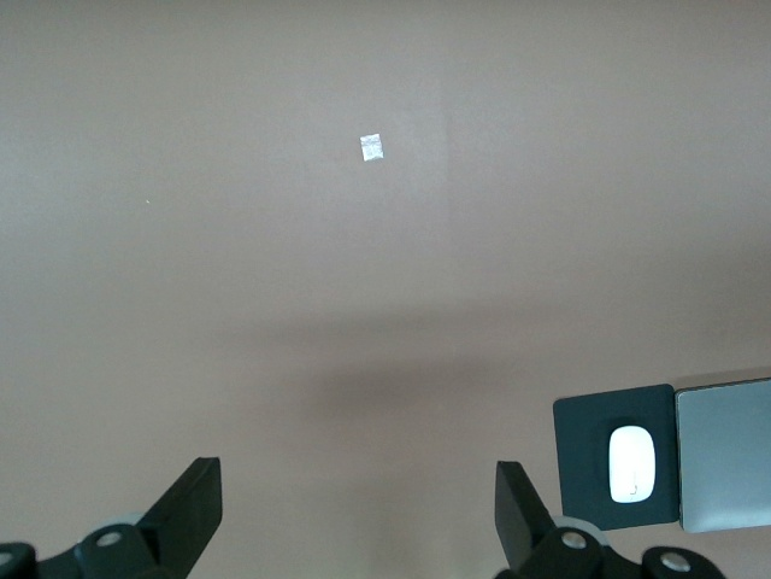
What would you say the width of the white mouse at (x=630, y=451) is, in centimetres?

6.1 cm

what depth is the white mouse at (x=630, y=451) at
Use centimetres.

62.3 cm

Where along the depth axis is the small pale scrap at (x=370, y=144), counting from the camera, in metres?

0.576 m

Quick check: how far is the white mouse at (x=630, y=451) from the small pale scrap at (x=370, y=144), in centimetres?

53.0 cm

